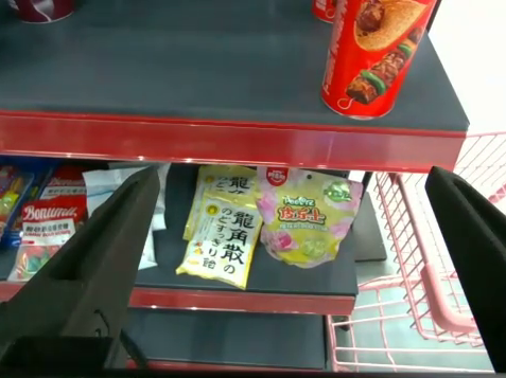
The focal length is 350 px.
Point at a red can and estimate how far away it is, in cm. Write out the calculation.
Position in the image: (371, 53)
Endpoints: (331, 49), (411, 61)
Apparent span = sqrt((411 - 331)^2 + (61 - 49)^2) = 81 px
Actual span: about 6.0 cm
Distance = focal length * actual span / apparent span = 350 * 6.0 / 81 = 25.9 cm
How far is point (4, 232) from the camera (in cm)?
67.1
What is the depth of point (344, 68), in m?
0.266
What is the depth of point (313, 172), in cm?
55.0
